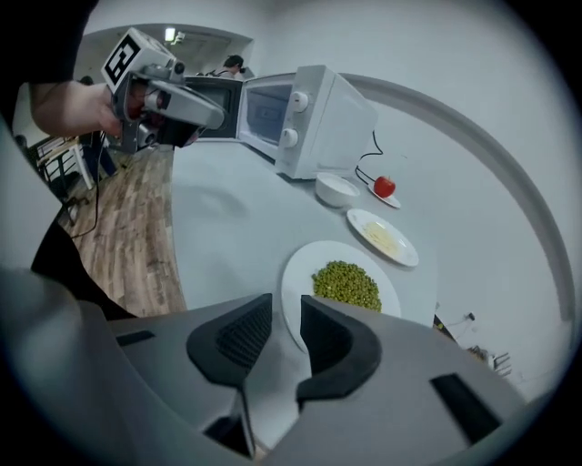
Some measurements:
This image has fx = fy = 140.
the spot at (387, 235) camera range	25.1 centimeters
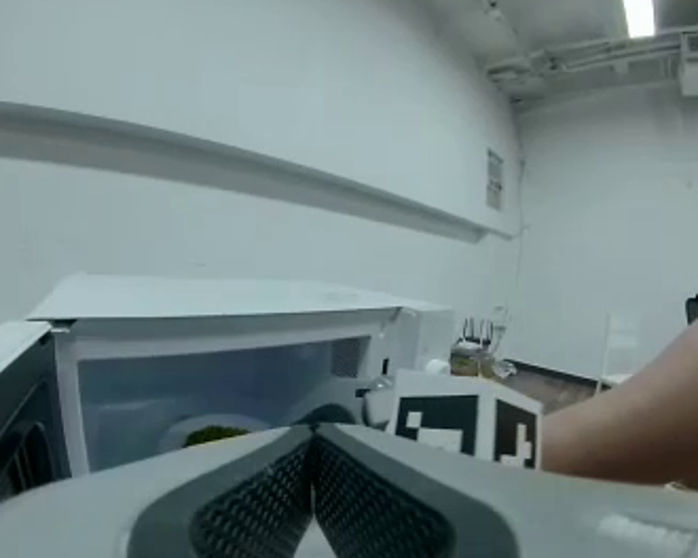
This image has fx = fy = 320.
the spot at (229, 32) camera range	109.0 centimeters
